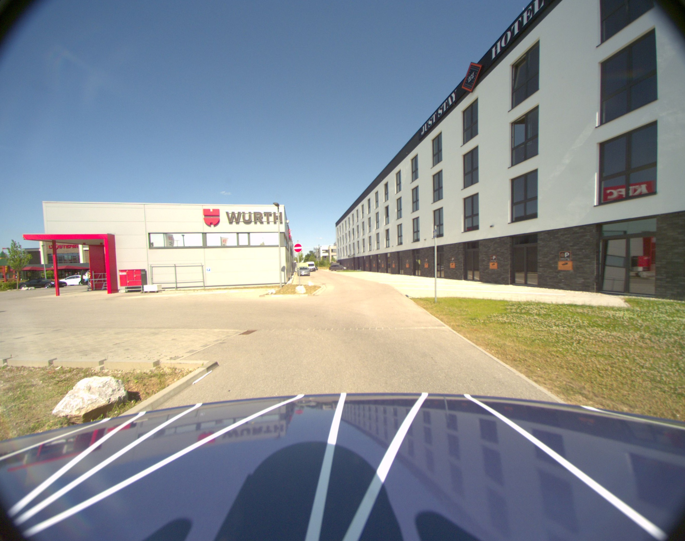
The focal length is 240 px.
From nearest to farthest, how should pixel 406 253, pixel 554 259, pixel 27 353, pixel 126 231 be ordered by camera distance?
pixel 27 353 < pixel 554 259 < pixel 126 231 < pixel 406 253

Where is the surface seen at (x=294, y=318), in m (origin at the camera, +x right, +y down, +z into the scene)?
(-1.74, 1.60, 8.42)

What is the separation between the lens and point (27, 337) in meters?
7.32

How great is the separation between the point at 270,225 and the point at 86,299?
12.6 m

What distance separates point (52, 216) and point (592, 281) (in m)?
32.2

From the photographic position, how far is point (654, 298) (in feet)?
27.3

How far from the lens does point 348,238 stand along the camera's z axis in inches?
2298

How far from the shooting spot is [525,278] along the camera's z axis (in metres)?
13.2

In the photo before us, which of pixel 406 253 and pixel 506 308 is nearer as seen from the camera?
pixel 506 308

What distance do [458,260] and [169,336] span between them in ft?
59.7

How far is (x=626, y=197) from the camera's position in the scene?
9.03 metres

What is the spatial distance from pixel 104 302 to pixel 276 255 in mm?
10664

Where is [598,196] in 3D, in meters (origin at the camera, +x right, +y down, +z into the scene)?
(10.47, -3.16, 9.87)

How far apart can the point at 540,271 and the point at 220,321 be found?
48.9ft

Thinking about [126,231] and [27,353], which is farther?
[126,231]

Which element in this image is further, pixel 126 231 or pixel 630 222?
pixel 126 231

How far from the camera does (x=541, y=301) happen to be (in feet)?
30.7

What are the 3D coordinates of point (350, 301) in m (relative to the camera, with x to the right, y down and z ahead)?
(0.32, 1.32, 11.24)

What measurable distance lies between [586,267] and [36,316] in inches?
939

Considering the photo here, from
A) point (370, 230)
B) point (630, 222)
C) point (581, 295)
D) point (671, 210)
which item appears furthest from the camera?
point (370, 230)

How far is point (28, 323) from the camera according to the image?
915 cm

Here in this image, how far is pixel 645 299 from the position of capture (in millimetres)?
8615

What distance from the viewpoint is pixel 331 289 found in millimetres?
16075
